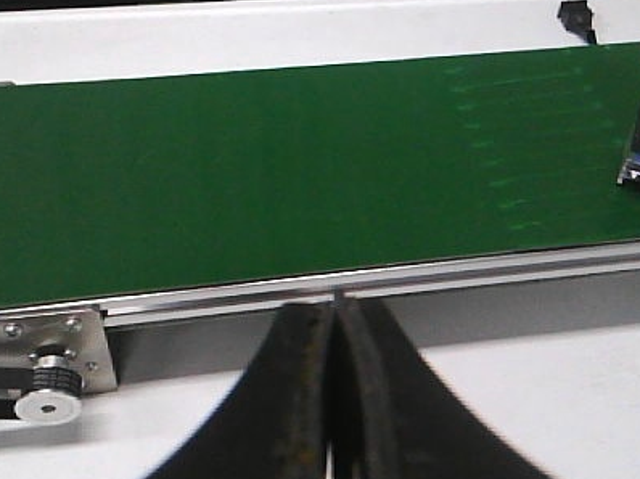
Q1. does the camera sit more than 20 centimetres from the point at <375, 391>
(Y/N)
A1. N

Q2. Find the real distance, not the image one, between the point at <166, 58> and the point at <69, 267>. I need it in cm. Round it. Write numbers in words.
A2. twenty-five centimetres

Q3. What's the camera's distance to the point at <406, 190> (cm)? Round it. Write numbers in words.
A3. thirty-nine centimetres

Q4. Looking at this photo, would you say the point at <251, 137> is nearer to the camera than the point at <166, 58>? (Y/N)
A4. Y

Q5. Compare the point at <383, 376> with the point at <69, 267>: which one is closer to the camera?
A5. the point at <383, 376>

